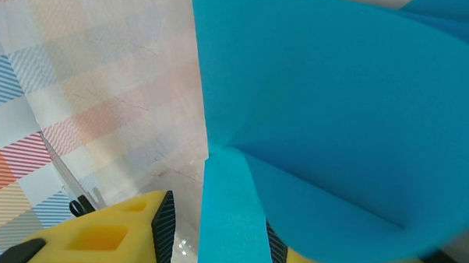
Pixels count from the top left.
| the blue paper at pixel (x=340, y=96) lateral offset from jaws (m) | 0.02 right |
